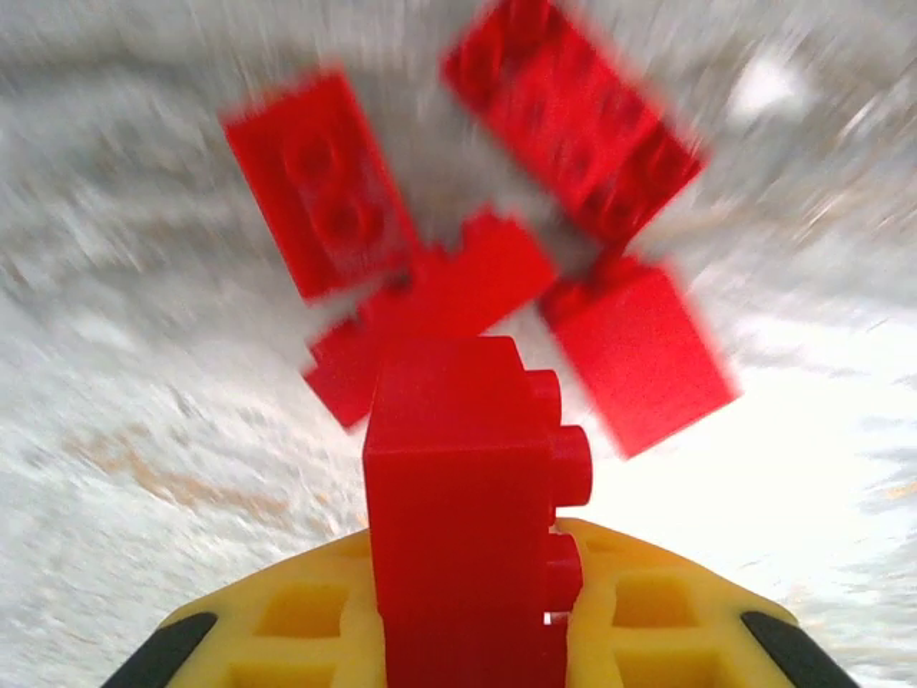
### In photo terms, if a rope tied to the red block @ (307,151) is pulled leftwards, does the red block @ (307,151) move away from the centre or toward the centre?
away from the centre

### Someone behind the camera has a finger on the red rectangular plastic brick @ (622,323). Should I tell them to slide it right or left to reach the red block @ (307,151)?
left

